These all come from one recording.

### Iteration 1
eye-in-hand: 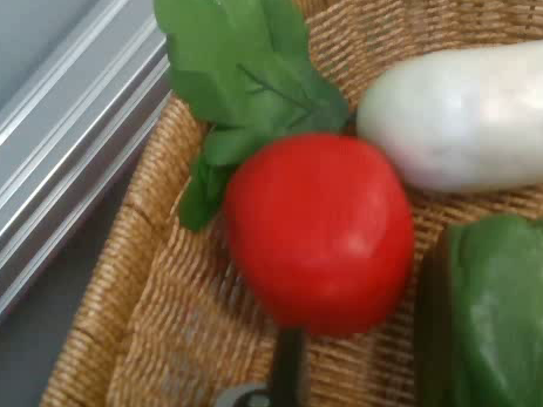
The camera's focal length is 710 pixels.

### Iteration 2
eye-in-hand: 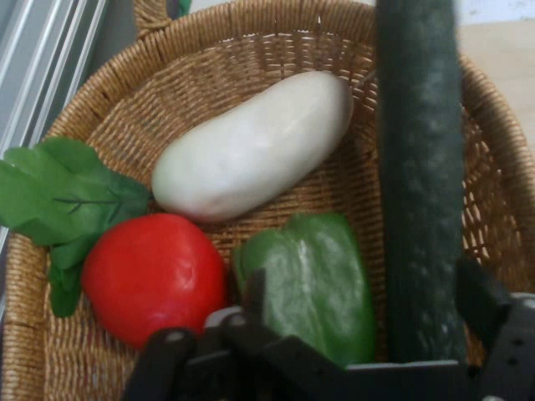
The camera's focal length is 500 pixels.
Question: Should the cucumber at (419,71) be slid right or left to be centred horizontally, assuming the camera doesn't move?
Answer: Left.

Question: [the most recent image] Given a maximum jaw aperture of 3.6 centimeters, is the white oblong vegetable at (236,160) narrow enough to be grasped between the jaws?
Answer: No.

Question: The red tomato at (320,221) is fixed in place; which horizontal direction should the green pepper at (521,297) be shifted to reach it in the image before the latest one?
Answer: Left.

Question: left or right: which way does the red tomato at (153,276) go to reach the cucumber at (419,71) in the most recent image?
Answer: Right.

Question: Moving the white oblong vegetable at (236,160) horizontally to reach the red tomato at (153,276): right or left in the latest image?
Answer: Left.

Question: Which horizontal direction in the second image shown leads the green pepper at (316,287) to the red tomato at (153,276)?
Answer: Left.

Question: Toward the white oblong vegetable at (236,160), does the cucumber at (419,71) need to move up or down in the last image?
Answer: Down.

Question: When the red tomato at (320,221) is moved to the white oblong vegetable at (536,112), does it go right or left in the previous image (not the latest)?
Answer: Right.

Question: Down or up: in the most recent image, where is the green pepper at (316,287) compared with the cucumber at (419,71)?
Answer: Down.

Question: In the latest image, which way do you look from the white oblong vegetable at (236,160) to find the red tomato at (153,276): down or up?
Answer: Down.

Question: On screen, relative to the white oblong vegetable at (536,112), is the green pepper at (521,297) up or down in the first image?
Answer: Down.

